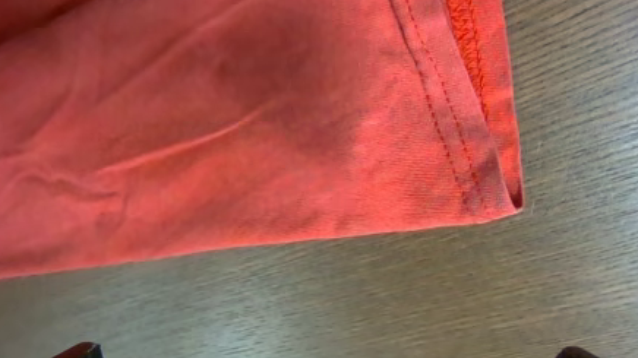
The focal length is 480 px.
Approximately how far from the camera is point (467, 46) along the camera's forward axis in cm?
14.7

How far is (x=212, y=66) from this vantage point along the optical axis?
170 millimetres

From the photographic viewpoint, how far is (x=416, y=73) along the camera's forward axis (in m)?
0.15

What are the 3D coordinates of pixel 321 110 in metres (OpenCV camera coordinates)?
(0.001, -0.024, 0.167)

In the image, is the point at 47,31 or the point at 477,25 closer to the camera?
the point at 477,25

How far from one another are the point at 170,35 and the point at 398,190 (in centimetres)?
9.7

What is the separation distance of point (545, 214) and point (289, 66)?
0.336 ft

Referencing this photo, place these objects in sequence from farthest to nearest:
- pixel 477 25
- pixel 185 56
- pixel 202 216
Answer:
pixel 202 216 → pixel 185 56 → pixel 477 25

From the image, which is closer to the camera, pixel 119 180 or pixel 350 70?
pixel 350 70

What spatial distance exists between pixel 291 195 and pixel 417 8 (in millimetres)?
81

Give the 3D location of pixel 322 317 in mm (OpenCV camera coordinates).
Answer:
(2, 62, 209)

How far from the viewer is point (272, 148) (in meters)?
0.18

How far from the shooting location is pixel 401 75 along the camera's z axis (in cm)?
15.4

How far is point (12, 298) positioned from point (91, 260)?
7.0 cm

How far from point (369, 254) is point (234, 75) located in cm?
8.6

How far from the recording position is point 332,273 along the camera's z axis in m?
0.20

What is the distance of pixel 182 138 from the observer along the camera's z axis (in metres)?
0.18

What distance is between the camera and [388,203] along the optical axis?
0.563 feet

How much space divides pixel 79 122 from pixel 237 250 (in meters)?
0.08

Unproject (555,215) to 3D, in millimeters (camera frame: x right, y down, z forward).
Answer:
(82, 13, 163)

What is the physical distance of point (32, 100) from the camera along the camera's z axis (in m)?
0.20

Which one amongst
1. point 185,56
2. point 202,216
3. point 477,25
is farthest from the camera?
point 202,216

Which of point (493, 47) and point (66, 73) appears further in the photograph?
point (66, 73)
